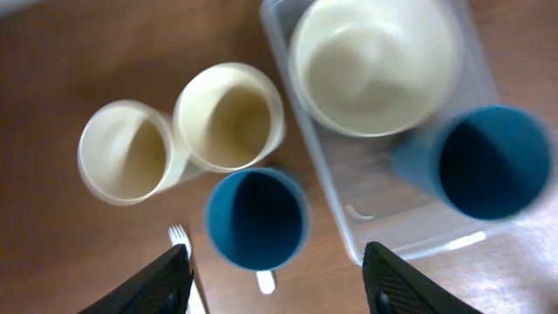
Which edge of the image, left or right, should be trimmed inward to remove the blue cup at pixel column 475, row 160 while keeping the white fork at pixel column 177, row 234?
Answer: right
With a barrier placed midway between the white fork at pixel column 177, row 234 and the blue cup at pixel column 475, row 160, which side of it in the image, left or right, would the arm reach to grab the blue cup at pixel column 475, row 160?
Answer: right
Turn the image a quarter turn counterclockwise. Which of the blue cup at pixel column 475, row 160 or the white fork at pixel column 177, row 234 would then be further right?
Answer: the white fork
